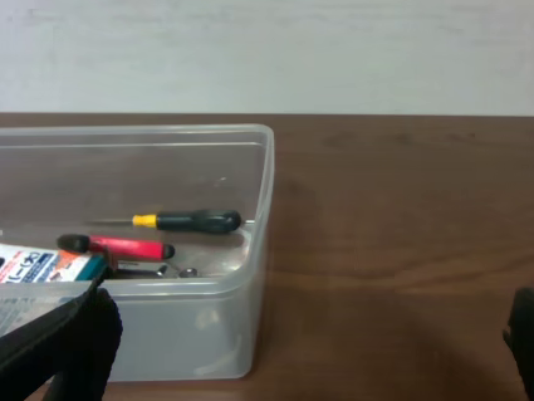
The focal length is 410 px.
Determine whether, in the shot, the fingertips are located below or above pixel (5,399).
The fingertips appear above pixel (5,399) in the shot.
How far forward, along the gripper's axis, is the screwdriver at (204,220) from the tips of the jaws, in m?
Still 0.247 metres.
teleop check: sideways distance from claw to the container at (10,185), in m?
It's 0.270 metres to the left.
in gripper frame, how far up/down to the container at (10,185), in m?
For the arm to point straight at the container at (10,185), its up/down shift in the tool frame is 0.089 metres down.
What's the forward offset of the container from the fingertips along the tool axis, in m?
0.251 metres forward.
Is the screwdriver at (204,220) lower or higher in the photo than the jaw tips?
In the photo, the screwdriver at (204,220) appears higher than the jaw tips.
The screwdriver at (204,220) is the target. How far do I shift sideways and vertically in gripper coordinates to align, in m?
It's 0.098 metres to the left and 0.122 metres down.
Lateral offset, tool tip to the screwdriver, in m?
Estimate: 0.098 metres to the left.
